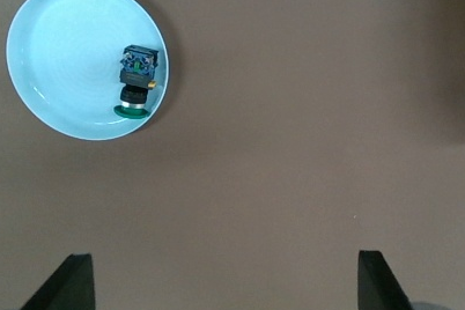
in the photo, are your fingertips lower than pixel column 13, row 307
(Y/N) N.
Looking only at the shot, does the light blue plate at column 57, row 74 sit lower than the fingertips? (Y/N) N.
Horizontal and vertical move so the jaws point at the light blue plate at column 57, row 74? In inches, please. left 8.8; up 1.9
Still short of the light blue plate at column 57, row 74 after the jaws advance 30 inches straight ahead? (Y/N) N.
